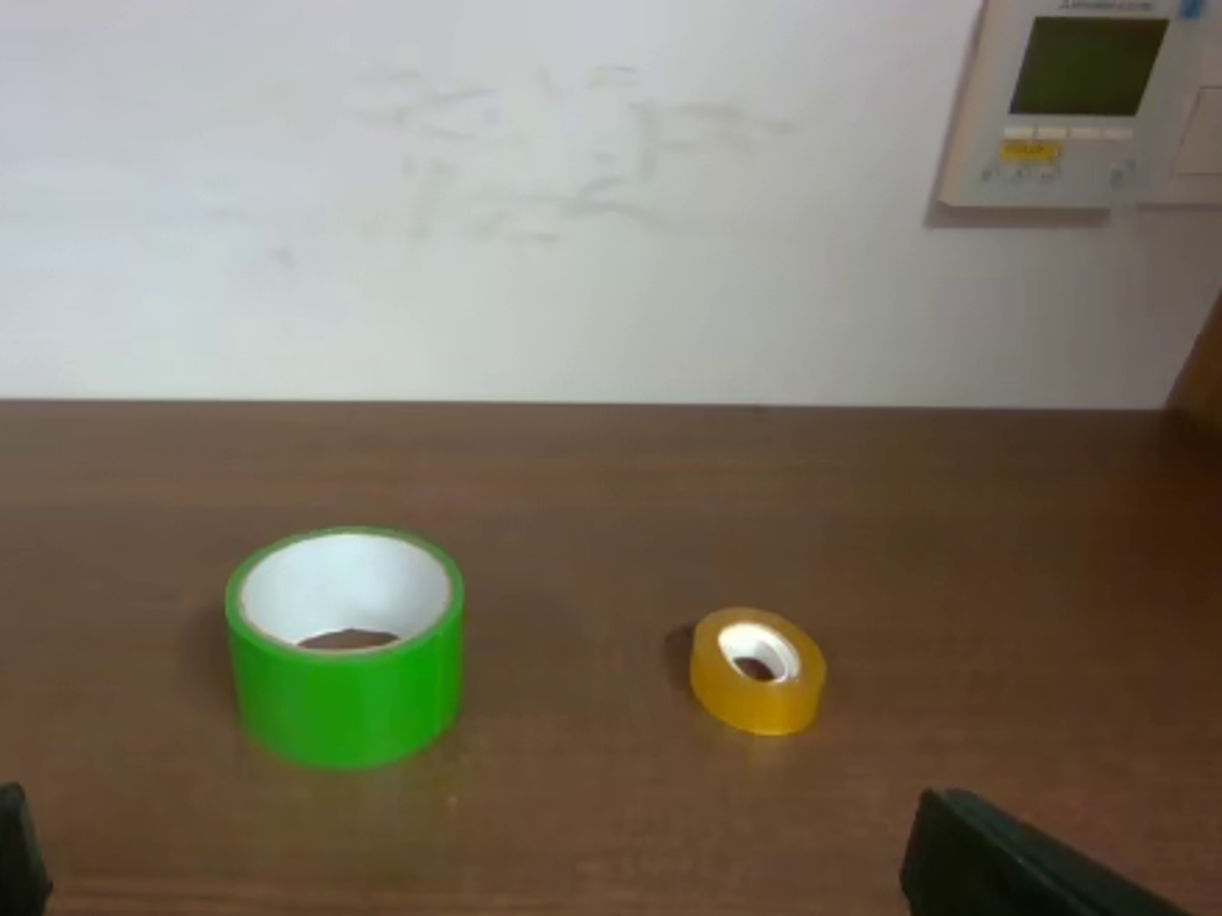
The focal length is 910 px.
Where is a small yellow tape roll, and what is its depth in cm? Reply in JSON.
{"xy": [758, 672], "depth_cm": 37.9}
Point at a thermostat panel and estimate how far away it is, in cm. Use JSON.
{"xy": [1103, 101], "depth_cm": 55.4}
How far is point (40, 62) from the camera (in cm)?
52.5
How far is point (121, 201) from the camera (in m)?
0.563
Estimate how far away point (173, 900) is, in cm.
28.2
